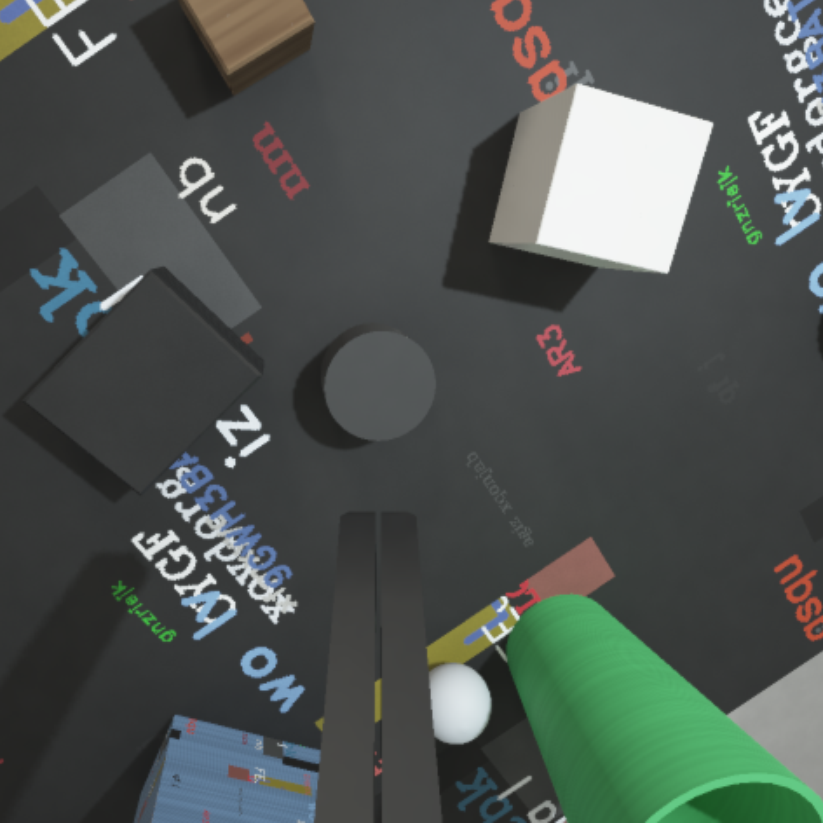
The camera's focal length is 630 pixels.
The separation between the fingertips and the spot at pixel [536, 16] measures 20cm.
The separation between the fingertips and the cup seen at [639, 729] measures 14cm.
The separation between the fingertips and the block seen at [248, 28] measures 15cm.
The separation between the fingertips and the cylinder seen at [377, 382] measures 11cm.
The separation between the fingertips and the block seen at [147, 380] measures 12cm.
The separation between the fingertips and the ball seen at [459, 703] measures 17cm.
